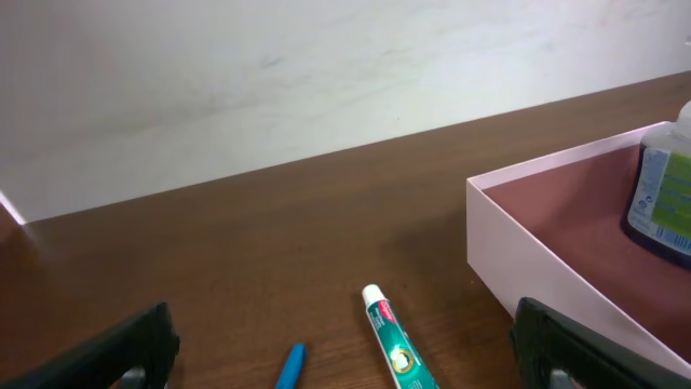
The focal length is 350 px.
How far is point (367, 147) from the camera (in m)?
0.608
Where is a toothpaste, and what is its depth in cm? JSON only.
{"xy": [380, 314], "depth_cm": 27.6}
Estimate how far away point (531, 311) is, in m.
0.086
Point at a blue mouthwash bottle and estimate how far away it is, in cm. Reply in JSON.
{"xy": [655, 220], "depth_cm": 28.4}
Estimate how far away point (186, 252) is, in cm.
43.8
